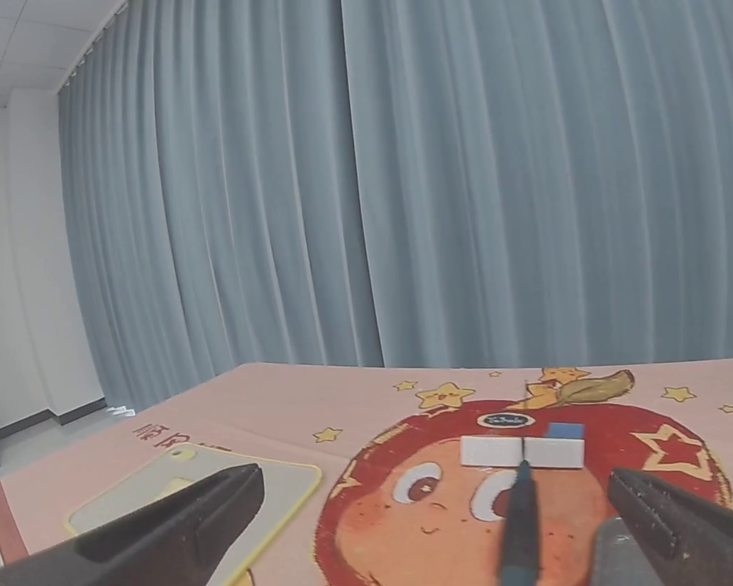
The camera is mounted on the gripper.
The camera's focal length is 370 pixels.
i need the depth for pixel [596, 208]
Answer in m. Maybe 0.804 metres.
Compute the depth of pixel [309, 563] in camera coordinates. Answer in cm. Maybe 24.4 centimetres.
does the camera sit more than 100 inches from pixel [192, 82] No.
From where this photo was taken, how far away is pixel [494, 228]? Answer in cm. About 95.7 centimetres from the camera.
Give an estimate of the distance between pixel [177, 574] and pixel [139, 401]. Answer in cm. About 299.4 centimetres apart.
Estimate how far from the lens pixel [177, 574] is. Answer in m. About 0.062 metres.
